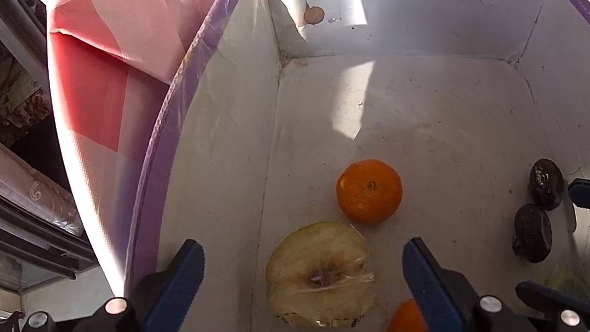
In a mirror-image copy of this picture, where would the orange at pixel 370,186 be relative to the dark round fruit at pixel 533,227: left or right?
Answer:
Right
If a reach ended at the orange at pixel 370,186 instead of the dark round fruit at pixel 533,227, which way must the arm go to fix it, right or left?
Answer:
Right
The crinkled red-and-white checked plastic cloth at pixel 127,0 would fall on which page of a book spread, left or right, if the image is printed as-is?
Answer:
Left
